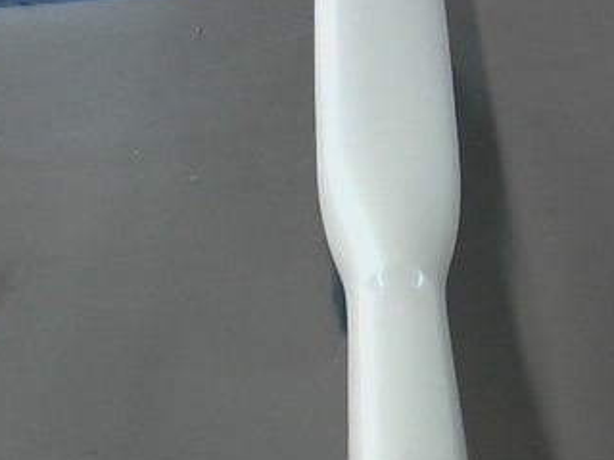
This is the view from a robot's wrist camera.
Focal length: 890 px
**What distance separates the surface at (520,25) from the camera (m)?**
Approximately 0.339 metres.

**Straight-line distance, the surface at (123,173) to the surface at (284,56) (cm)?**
~7.4 centimetres

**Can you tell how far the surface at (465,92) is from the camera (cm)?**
It's about 32.7 centimetres away.

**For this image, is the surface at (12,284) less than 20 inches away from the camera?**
yes

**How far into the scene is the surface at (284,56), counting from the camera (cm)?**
33.7 centimetres.

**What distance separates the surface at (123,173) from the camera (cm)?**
The surface at (123,173) sits about 31.8 centimetres away.

